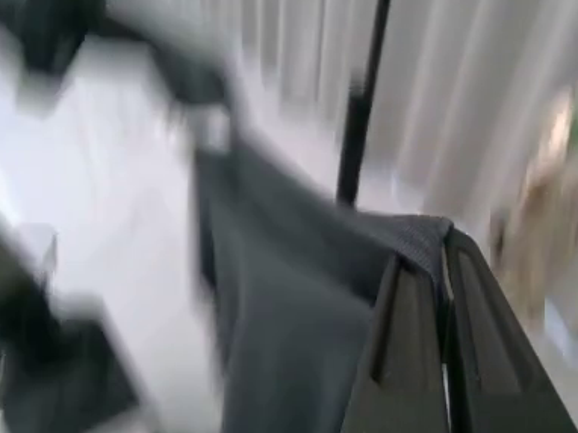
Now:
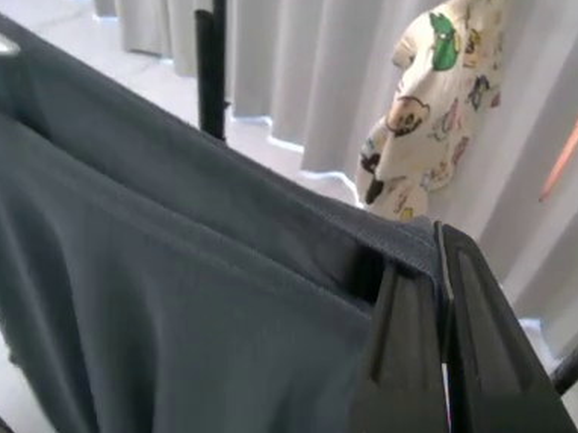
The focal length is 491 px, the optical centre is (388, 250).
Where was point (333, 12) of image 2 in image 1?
[468, 81]
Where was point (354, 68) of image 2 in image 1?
[482, 132]
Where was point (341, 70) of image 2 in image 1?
[468, 133]
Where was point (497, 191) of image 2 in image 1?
out of view
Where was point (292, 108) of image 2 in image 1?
[418, 163]
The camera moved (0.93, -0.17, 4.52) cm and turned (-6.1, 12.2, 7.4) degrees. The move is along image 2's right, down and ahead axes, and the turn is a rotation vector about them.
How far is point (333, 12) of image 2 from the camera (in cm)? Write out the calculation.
Match in image 1: (468, 81)
Lens distortion: small
With the camera's turn undone = (468, 81) rotated by (6.1, -12.2, -7.4) degrees = (337, 19)
Shift in y = 19 − 12 = 7 px, too small to triangulate
Estimated depth ≈ 134.2 cm
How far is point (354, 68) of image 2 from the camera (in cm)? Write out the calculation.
Match in image 1: (482, 132)
Lens distortion: small
With the camera's turn undone = (482, 132) rotated by (6.1, -12.2, -7.4) degrees = (358, 73)
Shift in y = 73 − 68 = 5 px, too small to triangulate
Estimated depth ≈ 143.0 cm
